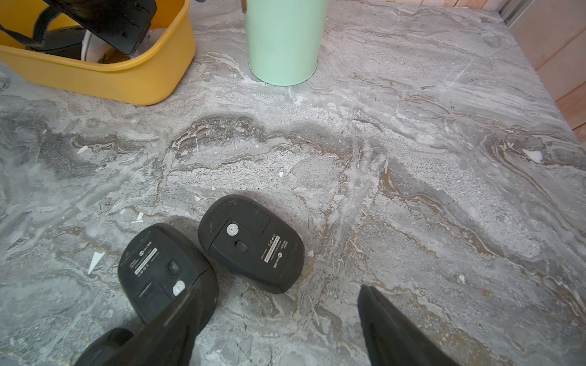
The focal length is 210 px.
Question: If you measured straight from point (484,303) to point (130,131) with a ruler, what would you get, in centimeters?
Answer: 42.3 centimeters

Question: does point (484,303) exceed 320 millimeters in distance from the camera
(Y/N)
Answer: N

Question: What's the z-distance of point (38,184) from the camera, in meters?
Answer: 0.232 meters

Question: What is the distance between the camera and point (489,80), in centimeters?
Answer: 31.6 centimeters

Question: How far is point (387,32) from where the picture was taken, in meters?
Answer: 0.367 meters

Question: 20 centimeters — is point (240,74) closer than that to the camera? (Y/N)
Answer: N

